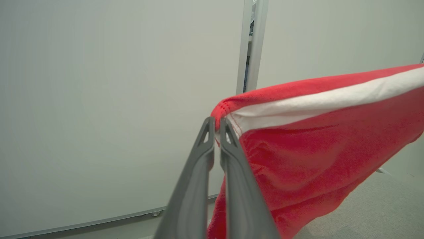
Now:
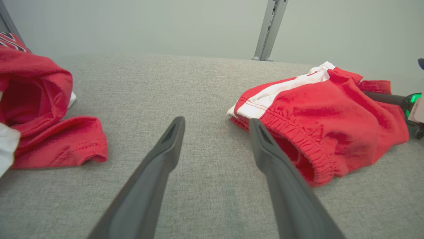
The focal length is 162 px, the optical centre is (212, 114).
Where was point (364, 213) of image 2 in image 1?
out of view
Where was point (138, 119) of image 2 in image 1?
out of view
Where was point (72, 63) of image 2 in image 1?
out of view
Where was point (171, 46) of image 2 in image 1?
[139, 173]
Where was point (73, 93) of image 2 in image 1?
out of view
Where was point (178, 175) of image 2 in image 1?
out of view
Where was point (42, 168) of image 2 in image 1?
out of view
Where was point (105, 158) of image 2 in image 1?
out of view
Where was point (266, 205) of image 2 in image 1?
out of view
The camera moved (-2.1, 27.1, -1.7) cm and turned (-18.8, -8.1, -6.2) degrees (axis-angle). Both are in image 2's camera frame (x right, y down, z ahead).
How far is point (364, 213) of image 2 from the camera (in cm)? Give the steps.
Match in image 1: out of view, so can't triangulate
Depth ≈ 13.4 cm
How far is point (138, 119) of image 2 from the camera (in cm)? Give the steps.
Match in image 1: out of view, so can't triangulate
Depth ≈ 18.6 cm
